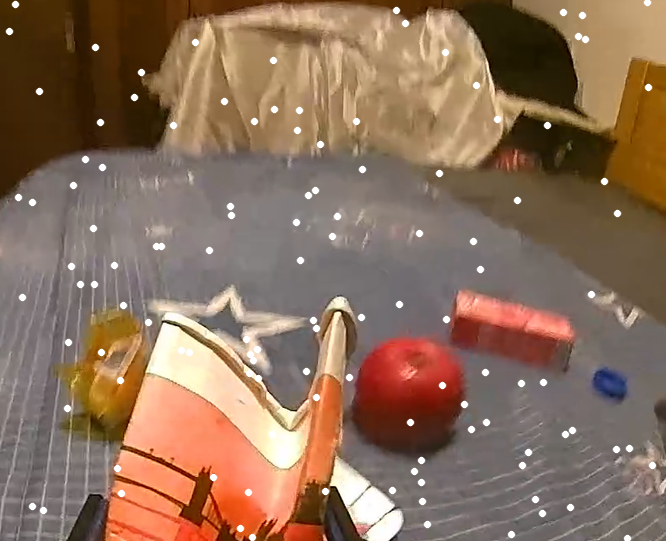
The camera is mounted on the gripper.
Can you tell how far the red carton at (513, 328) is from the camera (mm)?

476 millimeters.

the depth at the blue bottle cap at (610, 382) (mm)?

442 millimeters.

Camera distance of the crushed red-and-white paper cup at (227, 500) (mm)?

99 millimeters.

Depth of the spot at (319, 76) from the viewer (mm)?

1534 millimeters.

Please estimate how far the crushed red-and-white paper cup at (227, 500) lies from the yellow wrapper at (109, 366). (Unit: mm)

235 millimeters.

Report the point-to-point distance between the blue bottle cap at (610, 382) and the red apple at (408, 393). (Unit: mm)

252 millimeters.

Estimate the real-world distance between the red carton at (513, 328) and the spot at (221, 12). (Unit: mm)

1806 millimeters.

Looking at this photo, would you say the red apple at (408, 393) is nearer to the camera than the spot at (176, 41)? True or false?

True.

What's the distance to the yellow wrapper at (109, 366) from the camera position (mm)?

301 millimeters.

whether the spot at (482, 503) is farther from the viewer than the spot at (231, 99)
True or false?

False.

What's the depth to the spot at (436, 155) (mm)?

1621 millimeters.

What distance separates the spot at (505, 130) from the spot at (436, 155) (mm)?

250 millimeters.

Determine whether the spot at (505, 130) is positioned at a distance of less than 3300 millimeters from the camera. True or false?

True.

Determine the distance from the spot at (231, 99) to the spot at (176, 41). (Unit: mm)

302 millimeters.

